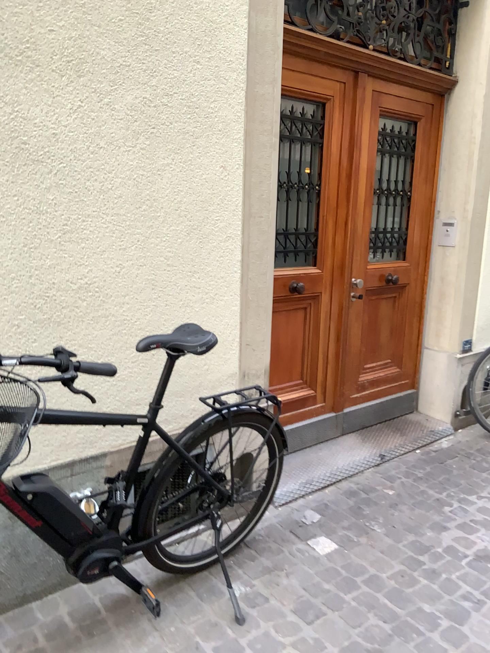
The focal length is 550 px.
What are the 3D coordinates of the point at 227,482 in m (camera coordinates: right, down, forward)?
(-0.08, 0.66, 2.29)

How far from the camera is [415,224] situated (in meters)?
3.56

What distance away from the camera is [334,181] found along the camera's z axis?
9.92 ft

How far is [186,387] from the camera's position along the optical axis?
2289mm

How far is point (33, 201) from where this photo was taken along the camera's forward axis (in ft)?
5.79

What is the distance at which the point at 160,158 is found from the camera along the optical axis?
6.63 ft

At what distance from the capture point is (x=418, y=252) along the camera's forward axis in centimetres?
363

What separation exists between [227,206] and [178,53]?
59 centimetres

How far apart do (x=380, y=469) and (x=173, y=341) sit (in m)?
1.89

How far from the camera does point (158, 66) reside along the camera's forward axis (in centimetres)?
195

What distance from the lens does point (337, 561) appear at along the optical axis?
2.29m

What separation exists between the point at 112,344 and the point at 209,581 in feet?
3.29

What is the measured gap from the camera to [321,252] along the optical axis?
10.1ft

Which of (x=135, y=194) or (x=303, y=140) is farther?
(x=303, y=140)

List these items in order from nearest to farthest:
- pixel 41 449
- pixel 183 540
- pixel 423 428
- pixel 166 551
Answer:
pixel 41 449
pixel 166 551
pixel 183 540
pixel 423 428

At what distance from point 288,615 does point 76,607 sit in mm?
761

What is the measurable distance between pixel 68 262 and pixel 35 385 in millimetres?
695

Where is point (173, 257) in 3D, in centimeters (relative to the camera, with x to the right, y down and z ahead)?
(-28, -26, 213)

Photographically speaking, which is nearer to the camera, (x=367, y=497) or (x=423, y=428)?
(x=367, y=497)

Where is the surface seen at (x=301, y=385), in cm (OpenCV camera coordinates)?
(32, 35, 318)

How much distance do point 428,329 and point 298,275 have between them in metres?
1.23

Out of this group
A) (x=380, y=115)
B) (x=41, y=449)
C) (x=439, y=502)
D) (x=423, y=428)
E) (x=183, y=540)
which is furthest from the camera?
(x=423, y=428)

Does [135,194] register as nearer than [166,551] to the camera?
Yes
